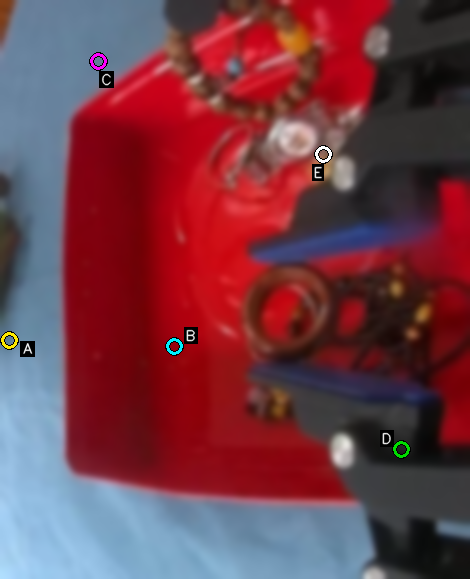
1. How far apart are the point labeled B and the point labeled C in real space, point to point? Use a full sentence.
The point labeled B and the point labeled C sit about 0.312 meters from each other.
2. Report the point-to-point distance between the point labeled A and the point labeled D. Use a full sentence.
A string stretched from the point labeled A to the point labeled D would measure 0.423 meters.
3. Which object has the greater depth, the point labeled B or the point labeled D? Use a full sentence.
Seen from the camera, of the point labeled B and the point labeled D the further one is the point labeled B.
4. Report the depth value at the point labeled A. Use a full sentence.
The point labeled A lies at roughly 0.406 meters from the camera.
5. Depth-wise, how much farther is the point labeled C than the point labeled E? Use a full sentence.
The depth of the point labeled C exceeds that of the point labeled E by 0.157 meters.
